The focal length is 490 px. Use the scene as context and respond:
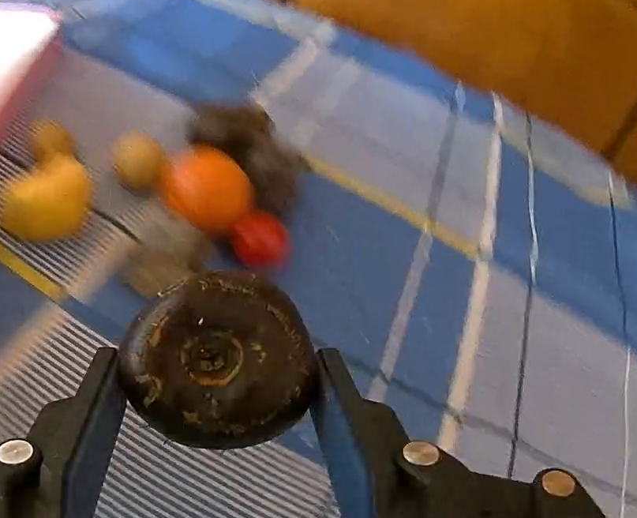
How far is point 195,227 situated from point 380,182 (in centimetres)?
14.5

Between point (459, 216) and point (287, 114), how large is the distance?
0.431ft

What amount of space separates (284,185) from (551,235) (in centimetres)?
21.6

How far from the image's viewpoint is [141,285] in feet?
0.627

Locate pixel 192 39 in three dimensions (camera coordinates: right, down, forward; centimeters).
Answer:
(-9.3, -17.1, 34.0)

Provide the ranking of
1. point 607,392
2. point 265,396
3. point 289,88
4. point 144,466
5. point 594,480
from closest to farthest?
point 265,396 → point 144,466 → point 594,480 → point 607,392 → point 289,88

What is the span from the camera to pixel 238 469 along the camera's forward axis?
0.168 m

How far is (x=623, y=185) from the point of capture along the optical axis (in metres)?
0.427

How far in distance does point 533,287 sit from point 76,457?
28.3cm

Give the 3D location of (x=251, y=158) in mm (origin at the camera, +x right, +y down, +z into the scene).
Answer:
(-32, -49, 233)

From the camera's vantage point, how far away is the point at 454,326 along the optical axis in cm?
25.0

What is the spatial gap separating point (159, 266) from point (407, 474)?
0.134 m

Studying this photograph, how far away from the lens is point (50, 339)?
16.9cm

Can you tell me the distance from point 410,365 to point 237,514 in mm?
107

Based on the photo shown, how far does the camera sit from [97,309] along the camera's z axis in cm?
18.6

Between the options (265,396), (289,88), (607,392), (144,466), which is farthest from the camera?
(289,88)

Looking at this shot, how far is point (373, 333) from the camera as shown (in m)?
0.231

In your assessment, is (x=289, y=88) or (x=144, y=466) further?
(x=289, y=88)

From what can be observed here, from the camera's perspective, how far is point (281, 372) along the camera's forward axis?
0.352ft

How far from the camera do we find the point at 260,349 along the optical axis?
10.7 cm

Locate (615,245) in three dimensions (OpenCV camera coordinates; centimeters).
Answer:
(25.3, -0.7, 35.5)

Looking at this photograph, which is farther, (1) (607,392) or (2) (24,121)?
(1) (607,392)

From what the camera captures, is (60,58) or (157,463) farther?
(60,58)
